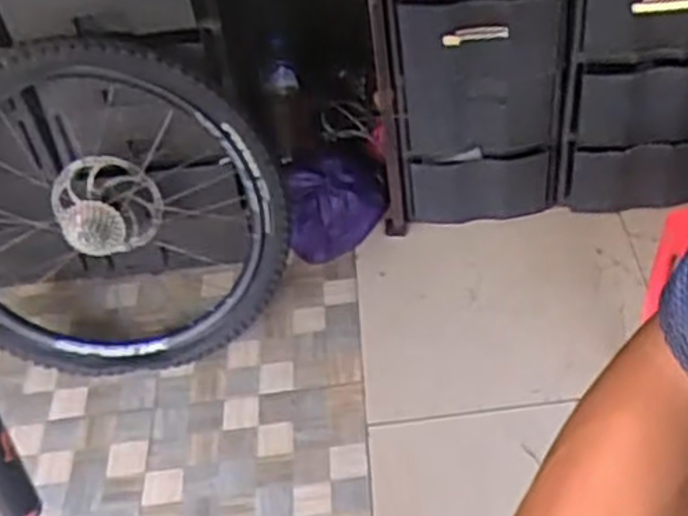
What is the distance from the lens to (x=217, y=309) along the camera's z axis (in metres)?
1.723

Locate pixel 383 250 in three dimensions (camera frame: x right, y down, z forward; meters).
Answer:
(0.087, -0.018, 1.886)

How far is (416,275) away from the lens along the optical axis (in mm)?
1821

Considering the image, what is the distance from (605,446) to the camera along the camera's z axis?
44.3 cm

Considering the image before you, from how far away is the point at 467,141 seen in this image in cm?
173.0

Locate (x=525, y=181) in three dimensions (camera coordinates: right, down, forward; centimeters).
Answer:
(38.6, -16.3, 181.8)

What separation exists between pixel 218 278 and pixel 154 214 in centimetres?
20.0

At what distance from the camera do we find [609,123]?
5.575 feet

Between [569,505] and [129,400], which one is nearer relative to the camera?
[569,505]

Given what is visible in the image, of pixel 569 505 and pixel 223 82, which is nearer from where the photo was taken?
pixel 569 505

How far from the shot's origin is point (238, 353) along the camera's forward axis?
175.9 cm

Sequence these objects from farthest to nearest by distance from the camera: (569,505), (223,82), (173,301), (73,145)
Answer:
(173,301)
(73,145)
(223,82)
(569,505)

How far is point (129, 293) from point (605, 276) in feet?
3.276

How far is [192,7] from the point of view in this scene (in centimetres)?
148.6

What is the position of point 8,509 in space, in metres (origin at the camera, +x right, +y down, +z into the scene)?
(-0.397, 0.299, 1.116)

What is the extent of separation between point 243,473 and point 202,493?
76mm

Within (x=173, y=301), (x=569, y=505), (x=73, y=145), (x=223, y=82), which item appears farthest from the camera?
(x=173, y=301)

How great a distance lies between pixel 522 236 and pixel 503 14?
1.761ft

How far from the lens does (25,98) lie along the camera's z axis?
155.6cm

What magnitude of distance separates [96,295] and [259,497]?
23.31 inches

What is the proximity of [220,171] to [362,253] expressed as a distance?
1.388ft

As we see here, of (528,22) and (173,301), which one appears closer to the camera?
(528,22)

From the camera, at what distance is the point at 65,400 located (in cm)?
175.1
